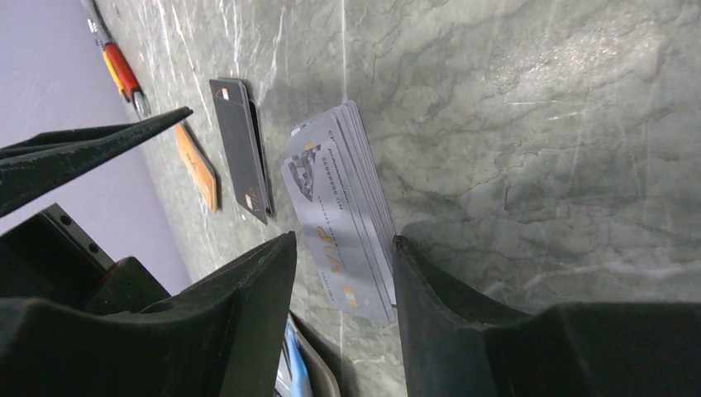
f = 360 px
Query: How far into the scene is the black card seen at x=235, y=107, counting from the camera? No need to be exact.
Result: Close to 23 cm.
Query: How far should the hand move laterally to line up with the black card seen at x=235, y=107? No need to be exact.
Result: From here, 7 cm left.
